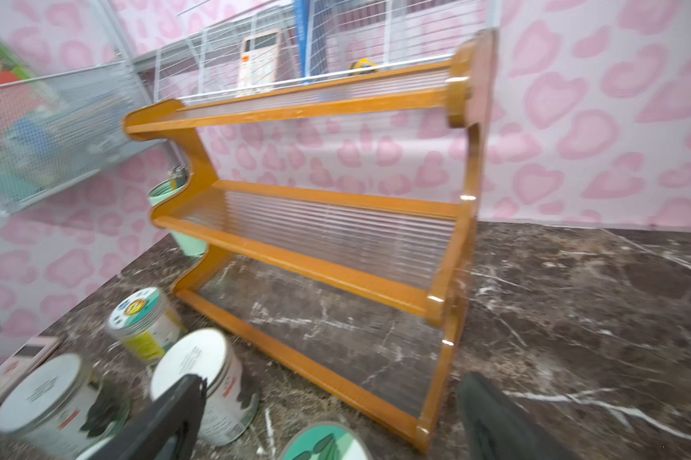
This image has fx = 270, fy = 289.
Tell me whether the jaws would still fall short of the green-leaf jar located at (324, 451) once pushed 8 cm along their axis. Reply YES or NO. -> NO
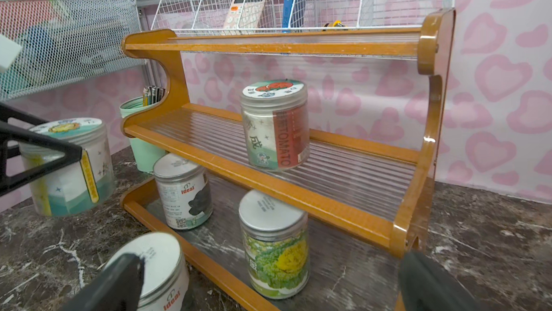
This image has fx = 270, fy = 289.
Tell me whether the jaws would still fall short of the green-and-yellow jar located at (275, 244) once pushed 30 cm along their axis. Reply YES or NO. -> NO
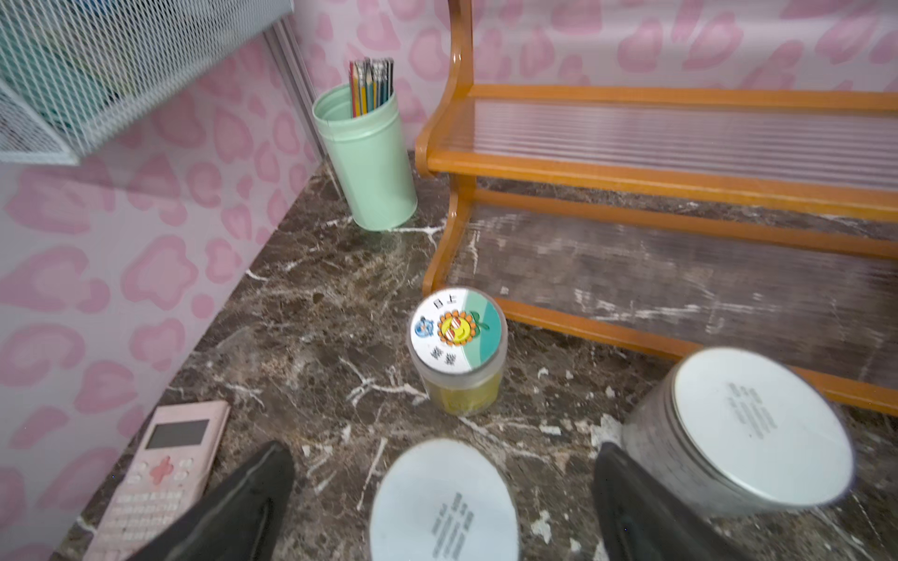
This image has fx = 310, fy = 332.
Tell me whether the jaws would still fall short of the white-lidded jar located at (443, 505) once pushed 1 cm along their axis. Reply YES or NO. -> YES
